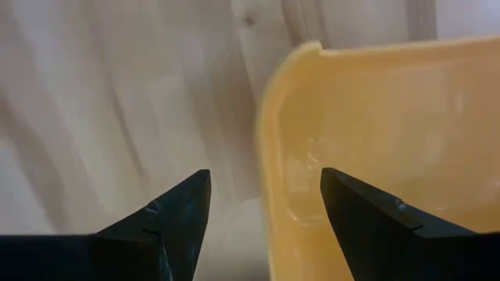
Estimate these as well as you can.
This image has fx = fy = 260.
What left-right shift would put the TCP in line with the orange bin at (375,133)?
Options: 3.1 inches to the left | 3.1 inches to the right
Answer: 3.1 inches to the right
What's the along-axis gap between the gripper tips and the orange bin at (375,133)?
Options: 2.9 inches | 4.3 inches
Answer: 2.9 inches
